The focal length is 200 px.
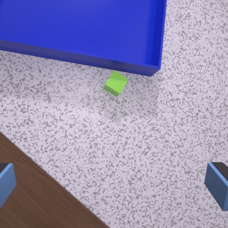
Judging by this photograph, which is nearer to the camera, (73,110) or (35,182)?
(73,110)

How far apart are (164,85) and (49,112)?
0.225 m

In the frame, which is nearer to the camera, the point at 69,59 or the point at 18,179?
the point at 69,59

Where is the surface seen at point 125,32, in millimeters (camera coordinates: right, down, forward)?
(24, -159, 389)

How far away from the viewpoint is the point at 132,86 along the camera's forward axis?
0.383 meters

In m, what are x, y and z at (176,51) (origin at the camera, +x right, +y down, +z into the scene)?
(0.127, -0.127, 0.407)

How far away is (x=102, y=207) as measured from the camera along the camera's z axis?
1.145 ft

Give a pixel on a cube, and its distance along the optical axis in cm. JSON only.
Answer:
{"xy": [115, 83], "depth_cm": 34.5}

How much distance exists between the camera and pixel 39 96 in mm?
350

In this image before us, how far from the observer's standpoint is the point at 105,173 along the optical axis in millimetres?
356

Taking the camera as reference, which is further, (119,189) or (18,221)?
(18,221)

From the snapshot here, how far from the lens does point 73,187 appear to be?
13.54 inches

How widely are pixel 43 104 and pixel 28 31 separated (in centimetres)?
13.5

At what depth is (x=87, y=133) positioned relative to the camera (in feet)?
1.174

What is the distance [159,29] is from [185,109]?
0.162 metres

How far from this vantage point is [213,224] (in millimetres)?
382

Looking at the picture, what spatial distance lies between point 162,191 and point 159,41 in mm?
275

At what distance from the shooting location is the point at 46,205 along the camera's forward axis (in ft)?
3.026
